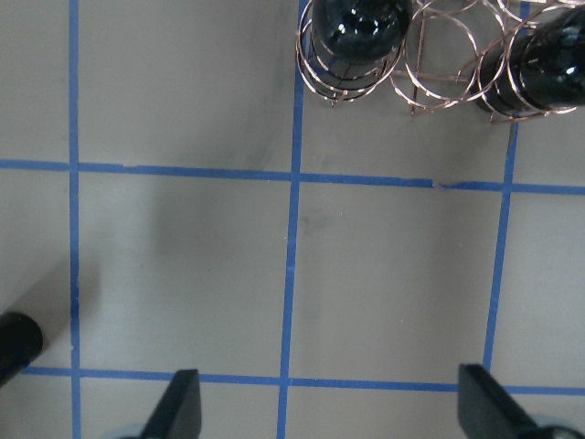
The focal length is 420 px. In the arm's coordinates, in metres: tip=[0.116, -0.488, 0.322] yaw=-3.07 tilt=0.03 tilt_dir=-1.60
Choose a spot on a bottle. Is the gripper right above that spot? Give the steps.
Bottle: at (547, 58)
Going straight down, the gripper lands at: (305, 252)
Offset right in the image ~ 0.180 m
Offset up in the image ~ 0.165 m
Image right, in the arm's axes = (cos(yaw), sin(yaw)) = (cos(-3.07), sin(-3.07)) = (-0.997, -0.072)
Image up, in the arm's axes = (-sin(yaw), cos(yaw)) = (0.072, -0.997)
Move = offset right * image right + offset up * image up = 0.180 * (-0.997, -0.072) + 0.165 * (0.072, -0.997) = (-0.168, -0.177) m
Target = tip + move = (0.116, -0.488) + (-0.168, -0.177) = (-0.052, -0.665) m
Length of the move = sqrt((-0.168)**2 + (-0.177)**2) = 0.244 m
Lined up (within 0.02 m)? 0.244 >= 0.02, so no
